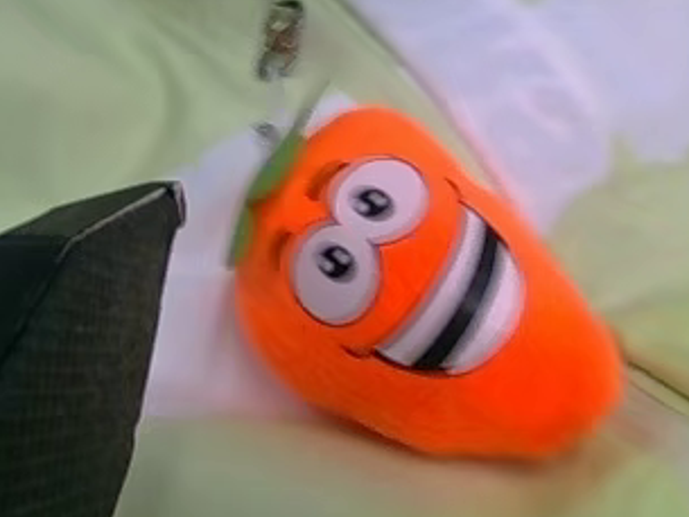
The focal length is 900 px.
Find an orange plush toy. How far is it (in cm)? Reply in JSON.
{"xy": [398, 296], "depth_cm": 16.9}
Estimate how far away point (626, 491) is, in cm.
18.4
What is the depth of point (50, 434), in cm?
6.7
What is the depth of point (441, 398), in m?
0.173
